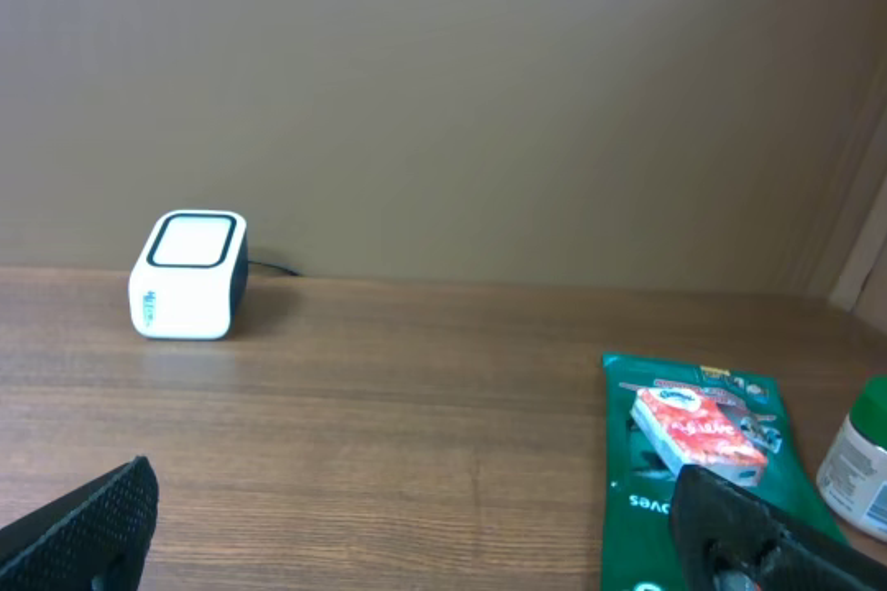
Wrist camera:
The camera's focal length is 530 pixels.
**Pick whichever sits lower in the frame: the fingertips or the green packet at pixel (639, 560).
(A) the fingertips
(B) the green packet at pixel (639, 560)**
(B)

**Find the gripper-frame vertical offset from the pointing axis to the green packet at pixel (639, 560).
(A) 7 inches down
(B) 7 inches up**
(A)

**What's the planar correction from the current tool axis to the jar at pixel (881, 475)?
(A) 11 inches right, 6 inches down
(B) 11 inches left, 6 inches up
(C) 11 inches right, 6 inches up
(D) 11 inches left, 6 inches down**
(A)

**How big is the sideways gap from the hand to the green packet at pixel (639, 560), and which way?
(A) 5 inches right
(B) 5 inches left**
(A)

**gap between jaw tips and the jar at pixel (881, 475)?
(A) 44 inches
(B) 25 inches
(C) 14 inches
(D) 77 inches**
(C)

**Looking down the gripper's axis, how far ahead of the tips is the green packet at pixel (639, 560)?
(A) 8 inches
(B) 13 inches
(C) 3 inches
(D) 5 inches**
(D)

